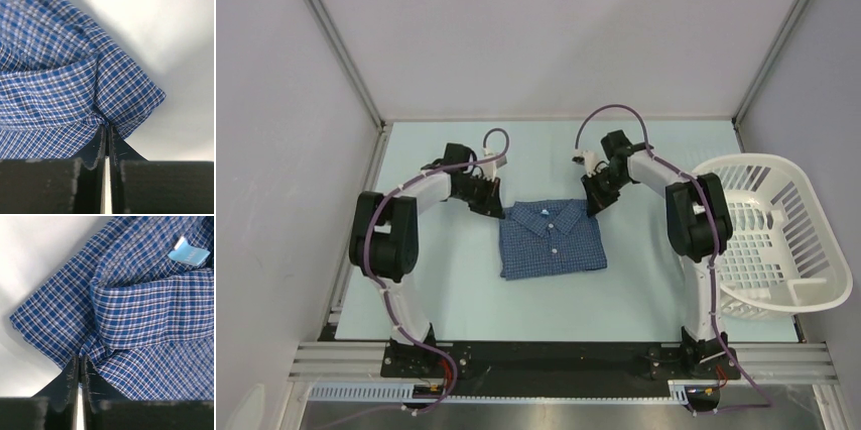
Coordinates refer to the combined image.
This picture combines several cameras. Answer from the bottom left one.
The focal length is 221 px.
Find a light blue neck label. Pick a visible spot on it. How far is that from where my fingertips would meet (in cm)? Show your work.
Where the fingertips would meet: pixel (78, 358), depth ≈ 14.9 cm
Light blue neck label: pixel (188, 254), depth ≈ 16.9 cm
Forward = object depth - fingertip depth = 16.9 - 14.9 = 2.0 cm
Right of the fingertips ≈ 8.4 cm
Down from the fingertips ≈ -7.7 cm
Straight-line distance = √(forward² + right² + down²) = √(2.0² + 8.4² + (-7.7)²) = 11.6 cm
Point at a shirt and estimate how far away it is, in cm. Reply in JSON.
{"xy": [153, 310], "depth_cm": 16.5}
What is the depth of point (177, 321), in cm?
18.0
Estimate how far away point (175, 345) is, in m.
0.189
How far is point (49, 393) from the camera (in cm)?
8.4
